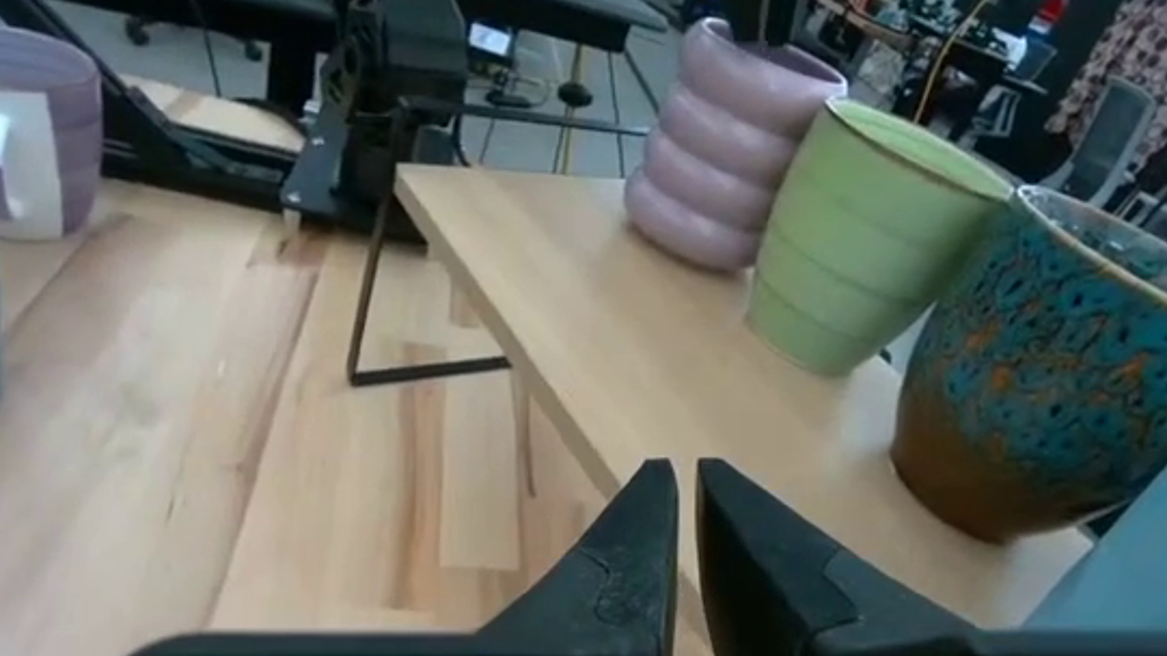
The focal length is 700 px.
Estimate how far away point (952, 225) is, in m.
0.26
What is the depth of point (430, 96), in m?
0.50
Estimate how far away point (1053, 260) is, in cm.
21.0
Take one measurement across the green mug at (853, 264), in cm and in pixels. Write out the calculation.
Actual size: about 12.0 cm
Endpoints: (801, 363), (926, 131)
Size in pixels = sqrt((926 - 801)^2 + (363 - 131)^2) = 264 px
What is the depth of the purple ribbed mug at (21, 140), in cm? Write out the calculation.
Actual size: about 12.0 cm
Endpoints: (21, 31), (21, 238)
Size in pixels = 238 - 31 = 207 px
Depth = focal length * actual size / size in pixels = 700 * 12.0 / 207 = 40.6 cm
